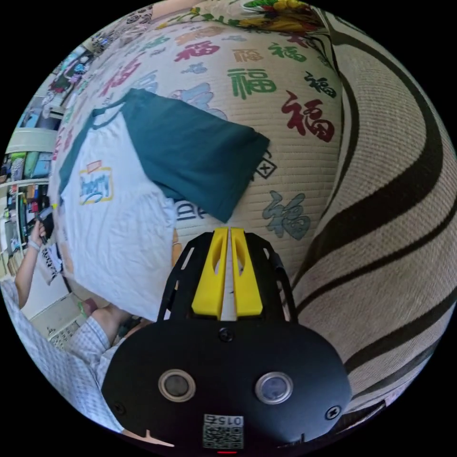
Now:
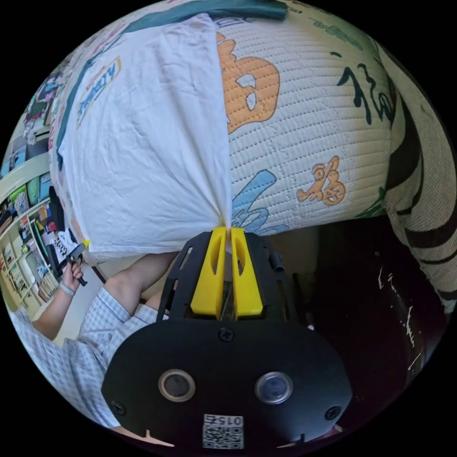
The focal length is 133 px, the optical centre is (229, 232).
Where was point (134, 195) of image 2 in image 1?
[125, 291]
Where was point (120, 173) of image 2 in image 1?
[117, 276]
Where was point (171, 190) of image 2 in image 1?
[146, 303]
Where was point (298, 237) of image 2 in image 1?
hidden
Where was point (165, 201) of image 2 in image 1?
[143, 304]
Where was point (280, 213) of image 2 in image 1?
hidden
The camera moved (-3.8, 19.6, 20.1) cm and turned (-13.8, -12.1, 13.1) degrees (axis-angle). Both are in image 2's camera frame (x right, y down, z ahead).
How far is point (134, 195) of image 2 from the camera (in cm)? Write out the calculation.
In image 1: (125, 291)
Lens distortion: too large to triangulate
Depth by eye ≈ 17.3 cm
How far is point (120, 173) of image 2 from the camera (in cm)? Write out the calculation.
In image 1: (117, 276)
Lens distortion: too large to triangulate
Depth by eye ≈ 16.0 cm
